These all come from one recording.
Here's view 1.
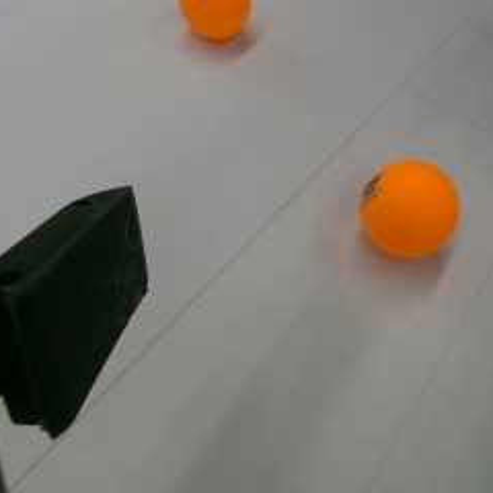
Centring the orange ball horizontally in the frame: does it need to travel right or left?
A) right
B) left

B)

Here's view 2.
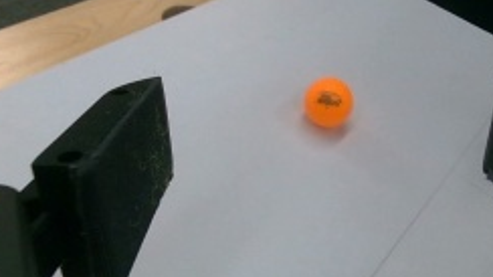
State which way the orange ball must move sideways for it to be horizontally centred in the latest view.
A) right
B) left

B)

